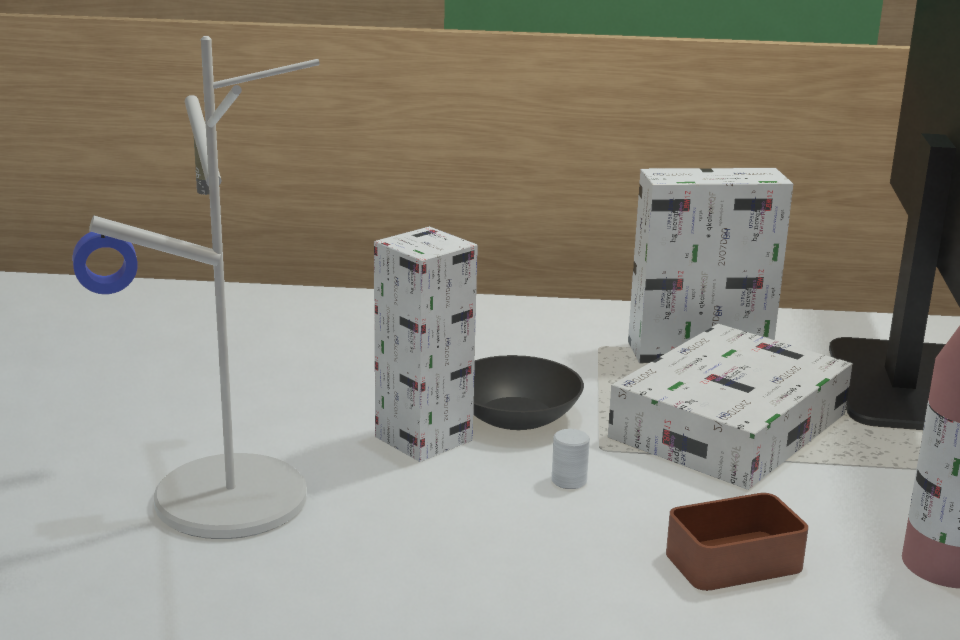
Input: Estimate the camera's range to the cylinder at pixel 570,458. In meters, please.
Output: That's 1.2 metres.
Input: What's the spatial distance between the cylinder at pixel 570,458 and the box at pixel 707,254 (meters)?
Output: 0.4 metres
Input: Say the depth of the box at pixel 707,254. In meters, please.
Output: 1.5 metres.
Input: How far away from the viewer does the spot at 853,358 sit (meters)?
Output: It's about 1.5 metres away.
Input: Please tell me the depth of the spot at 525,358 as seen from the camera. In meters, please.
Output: I'd say 1.4 metres.
